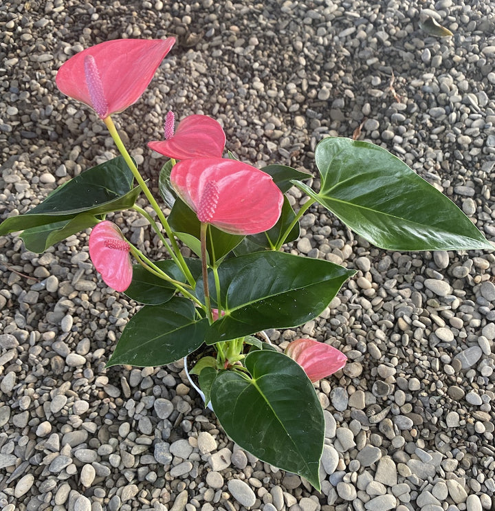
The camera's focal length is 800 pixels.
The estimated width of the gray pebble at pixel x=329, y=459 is 1.6 centimeters.
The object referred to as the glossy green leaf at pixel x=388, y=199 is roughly 14.6 centimeters long.
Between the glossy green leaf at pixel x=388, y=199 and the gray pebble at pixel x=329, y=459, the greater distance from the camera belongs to the gray pebble.
